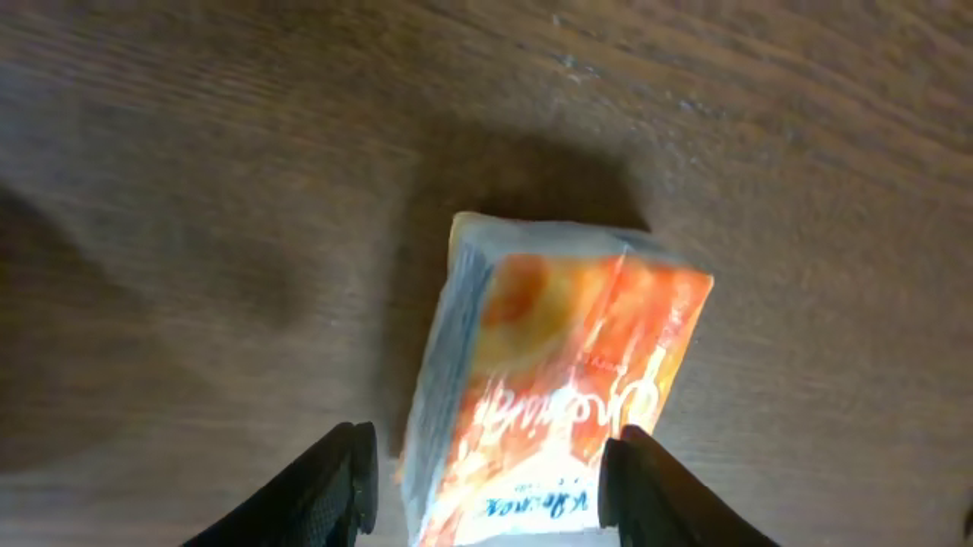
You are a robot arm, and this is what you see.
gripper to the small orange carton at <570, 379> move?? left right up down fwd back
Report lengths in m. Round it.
0.02 m right, 0.01 m up, 0.01 m forward.
